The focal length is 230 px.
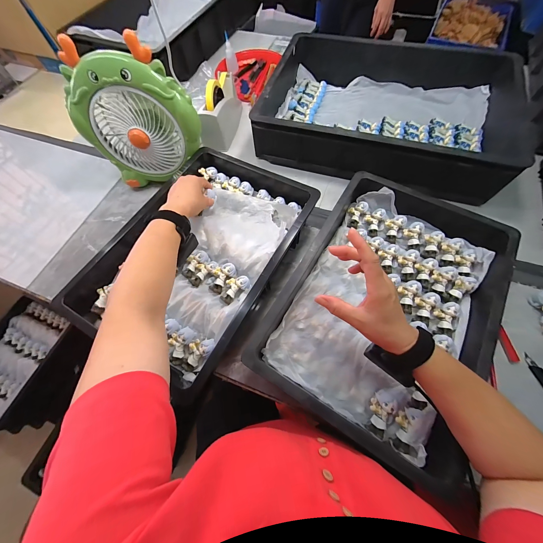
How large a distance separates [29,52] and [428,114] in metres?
1.472

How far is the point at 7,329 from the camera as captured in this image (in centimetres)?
108.1

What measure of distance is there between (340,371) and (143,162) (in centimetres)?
63.4

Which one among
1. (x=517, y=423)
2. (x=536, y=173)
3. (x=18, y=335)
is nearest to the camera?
(x=517, y=423)

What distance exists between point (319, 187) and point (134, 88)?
43.4 centimetres

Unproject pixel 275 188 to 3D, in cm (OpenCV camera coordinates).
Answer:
(1.0, -19.5, 54.2)

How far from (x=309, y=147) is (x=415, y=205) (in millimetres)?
281

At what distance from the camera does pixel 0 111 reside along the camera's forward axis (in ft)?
2.801

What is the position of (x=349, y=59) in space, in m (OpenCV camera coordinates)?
(0.228, -0.619, 0.672)

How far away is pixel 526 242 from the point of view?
48.2 cm

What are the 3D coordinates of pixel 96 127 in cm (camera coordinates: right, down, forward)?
(-37.1, -30.6, 48.7)

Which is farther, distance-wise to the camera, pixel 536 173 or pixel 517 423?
pixel 536 173

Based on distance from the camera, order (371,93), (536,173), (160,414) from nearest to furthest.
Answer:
(160,414) → (536,173) → (371,93)

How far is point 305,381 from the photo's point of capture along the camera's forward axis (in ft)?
1.239

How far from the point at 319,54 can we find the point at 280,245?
676 millimetres

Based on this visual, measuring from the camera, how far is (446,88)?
0.639m

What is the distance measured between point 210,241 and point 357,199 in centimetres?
33.6

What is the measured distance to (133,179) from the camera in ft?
1.905

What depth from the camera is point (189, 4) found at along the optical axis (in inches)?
36.28

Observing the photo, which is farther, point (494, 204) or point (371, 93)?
point (371, 93)

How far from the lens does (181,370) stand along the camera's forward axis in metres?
0.402

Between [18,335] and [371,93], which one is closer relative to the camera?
[371,93]

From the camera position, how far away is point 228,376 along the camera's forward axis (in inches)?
16.52
